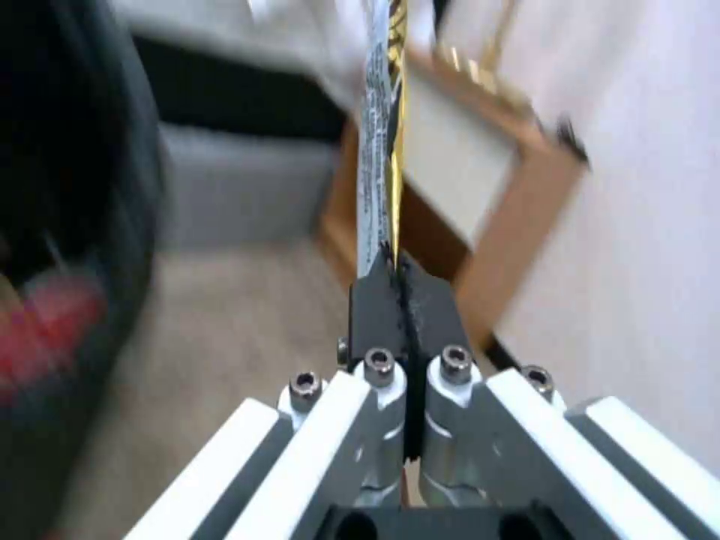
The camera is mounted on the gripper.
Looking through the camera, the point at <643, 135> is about 73.2 centimetres away.
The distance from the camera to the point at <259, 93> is 72.3 centimetres.
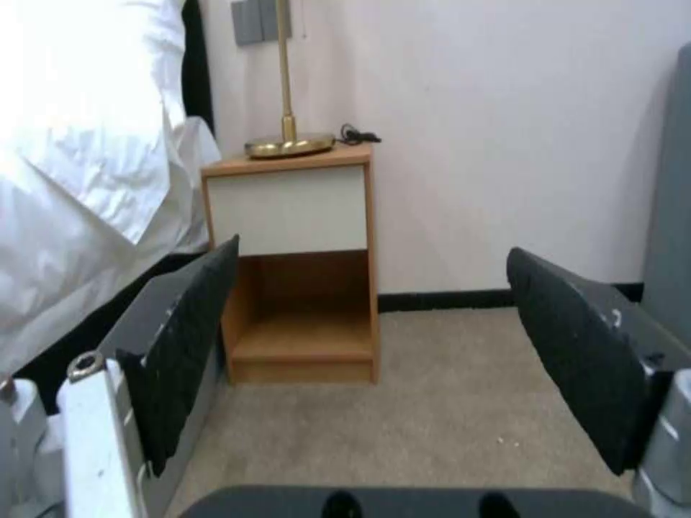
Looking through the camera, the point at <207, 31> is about 105.4 centimetres away.
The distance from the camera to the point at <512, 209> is 108.4 centimetres.
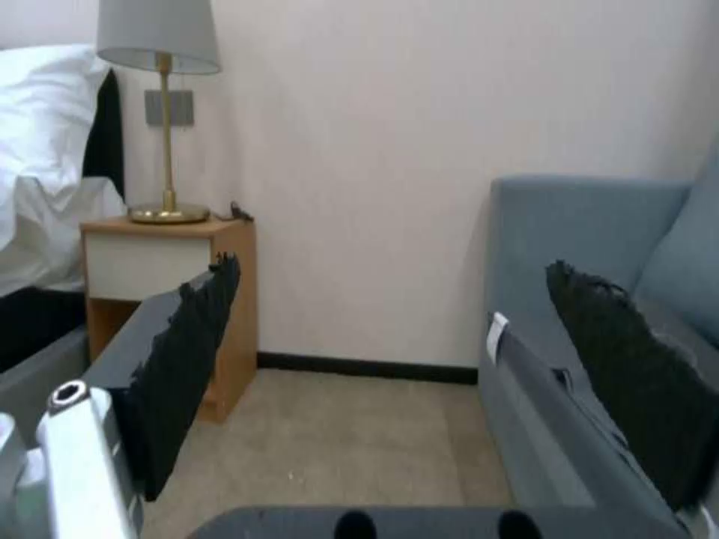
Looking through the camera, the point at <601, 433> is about 52.3 centimetres away.
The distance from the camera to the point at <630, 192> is 104.6 centimetres.
